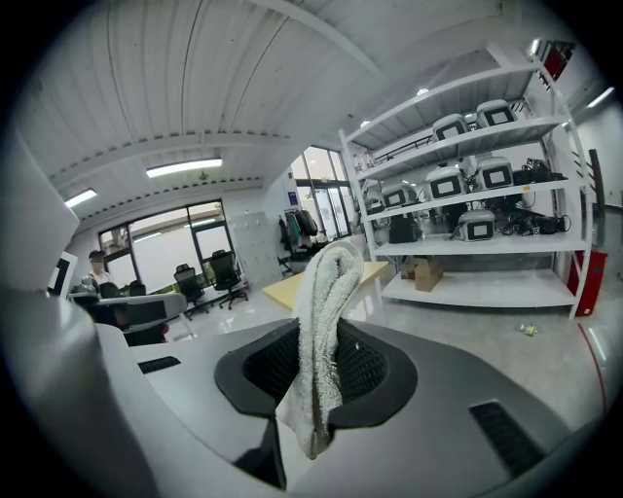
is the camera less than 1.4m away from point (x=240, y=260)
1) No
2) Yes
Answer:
1) No
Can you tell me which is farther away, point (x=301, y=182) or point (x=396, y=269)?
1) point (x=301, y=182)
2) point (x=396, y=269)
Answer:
1) point (x=301, y=182)
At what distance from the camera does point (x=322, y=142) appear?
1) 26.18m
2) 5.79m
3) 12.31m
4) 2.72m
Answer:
2) 5.79m
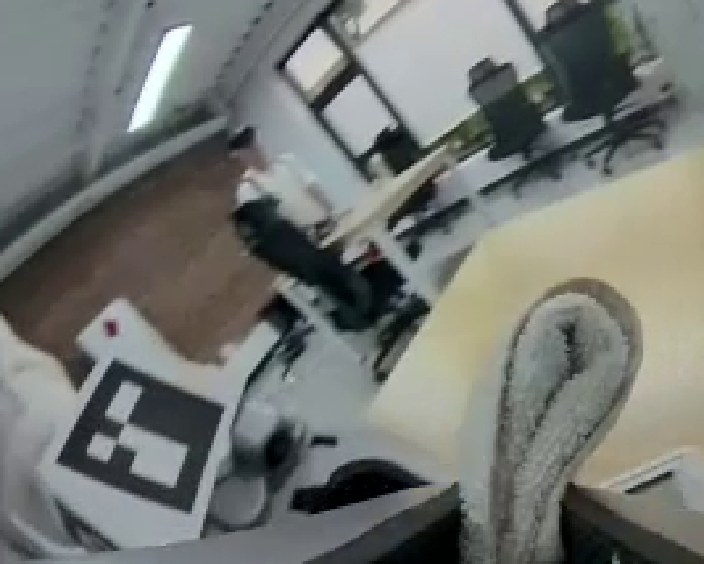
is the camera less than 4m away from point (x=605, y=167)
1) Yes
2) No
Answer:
1) Yes
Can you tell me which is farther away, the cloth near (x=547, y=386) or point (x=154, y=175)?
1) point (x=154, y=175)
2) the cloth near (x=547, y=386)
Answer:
1) point (x=154, y=175)
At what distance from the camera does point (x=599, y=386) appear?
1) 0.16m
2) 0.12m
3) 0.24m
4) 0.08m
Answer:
4) 0.08m
